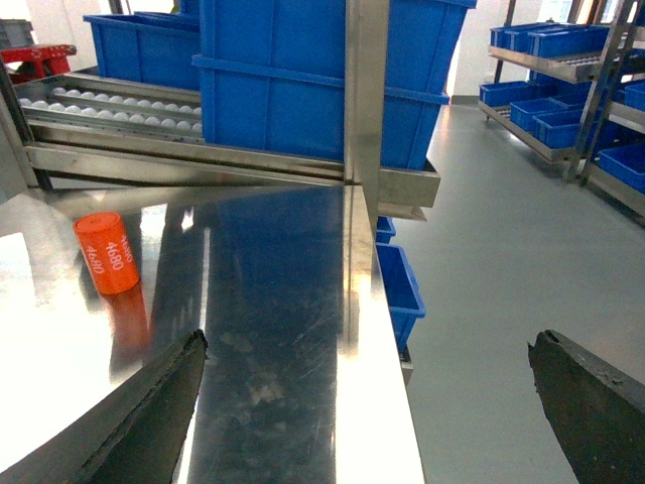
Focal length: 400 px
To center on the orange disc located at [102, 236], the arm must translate left.
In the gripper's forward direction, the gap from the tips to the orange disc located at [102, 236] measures 297 mm.
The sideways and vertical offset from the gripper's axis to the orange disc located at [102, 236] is 257 mm to the left and 132 mm down.
